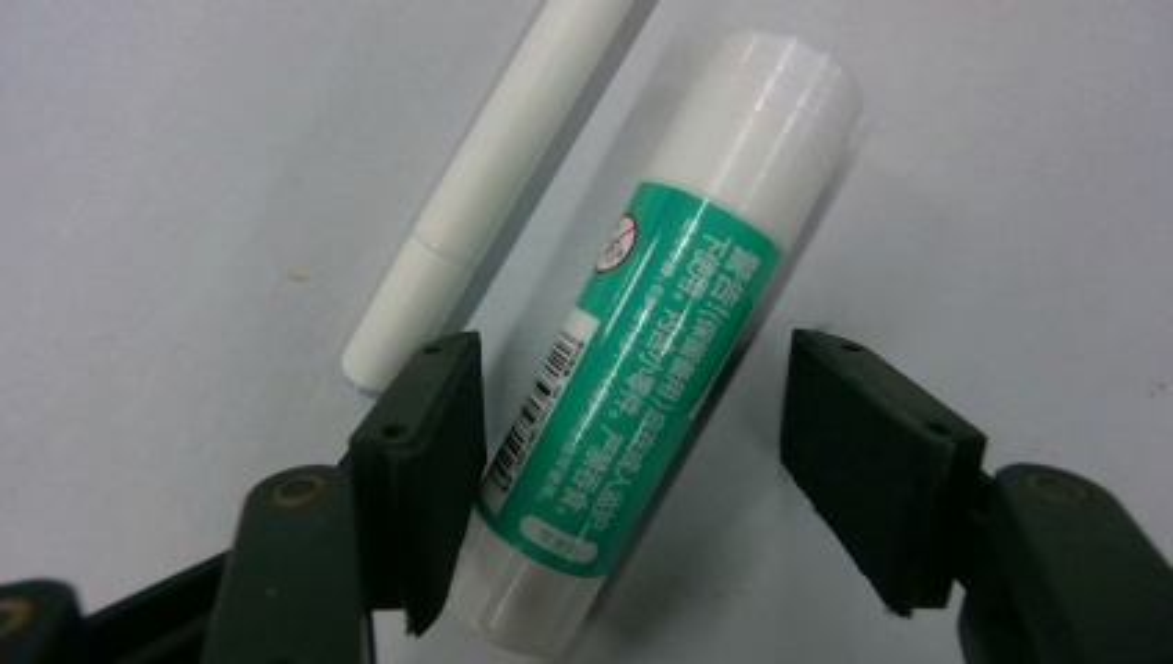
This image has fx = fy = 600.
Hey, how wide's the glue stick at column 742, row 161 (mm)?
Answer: My estimate is 23 mm.
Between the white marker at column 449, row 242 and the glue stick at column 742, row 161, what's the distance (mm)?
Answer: It comes to 50 mm.
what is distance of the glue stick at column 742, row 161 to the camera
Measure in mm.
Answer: It's 84 mm away.
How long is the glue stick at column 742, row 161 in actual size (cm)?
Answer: 9.6 cm or so.
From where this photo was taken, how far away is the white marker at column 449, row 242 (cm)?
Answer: Somewhere near 10.4 cm.
